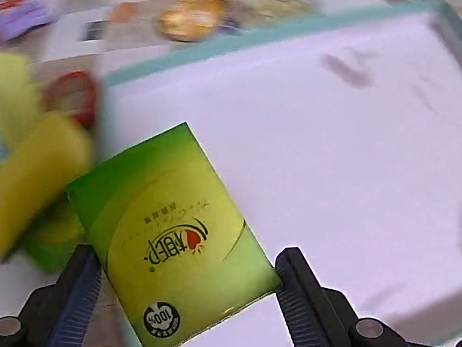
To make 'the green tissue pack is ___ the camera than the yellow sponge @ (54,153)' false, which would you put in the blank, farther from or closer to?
farther from
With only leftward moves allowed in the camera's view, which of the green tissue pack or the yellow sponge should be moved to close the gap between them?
the green tissue pack
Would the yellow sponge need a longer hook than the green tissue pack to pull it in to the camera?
yes
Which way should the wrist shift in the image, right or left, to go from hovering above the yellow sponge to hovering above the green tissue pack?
right
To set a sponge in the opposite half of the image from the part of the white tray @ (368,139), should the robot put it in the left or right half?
left
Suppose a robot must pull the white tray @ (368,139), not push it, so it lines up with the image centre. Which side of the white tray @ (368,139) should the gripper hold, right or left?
left
